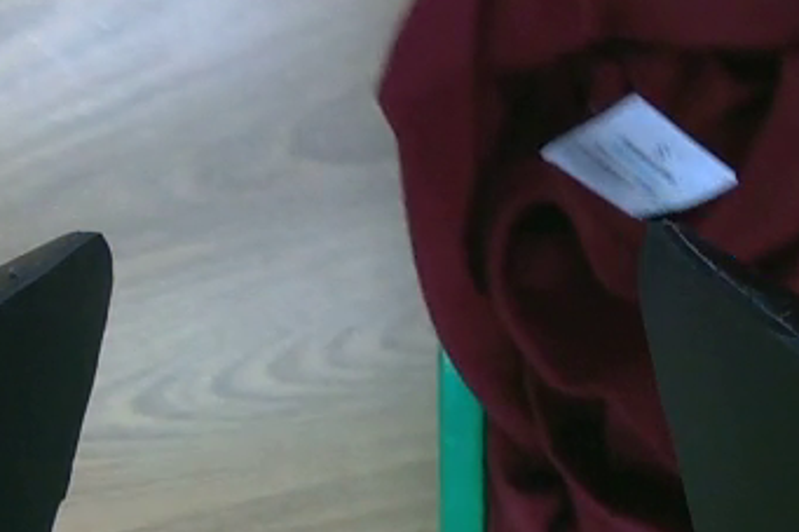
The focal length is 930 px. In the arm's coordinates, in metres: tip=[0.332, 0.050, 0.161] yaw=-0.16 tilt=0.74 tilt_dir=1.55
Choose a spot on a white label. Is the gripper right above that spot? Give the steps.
White label: pixel (638, 153)
Where the gripper would land: (413, 180)
Error right in the picture: about 0.050 m
Error up in the picture: about 0.005 m
Picture right, in the arm's axes = (cos(yaw), sin(yaw)) = (cos(-0.16), sin(-0.16)) = (0.987, -0.159)
Picture up, in the arm's axes = (-sin(yaw), cos(yaw)) = (0.159, 0.987)
Move = error right * picture right + error up * picture up = 0.050 * (0.987, -0.159) + 0.005 * (0.159, 0.987) = (0.050, -0.003) m
Goal = tip + move = (0.332, 0.050) + (0.050, -0.003) = (0.382, 0.047) m
Length of the move = sqrt(0.050^2 + (-0.003)^2) = 0.050 m
Lined up (within 0.02 m)? 0.050 >= 0.02, so no
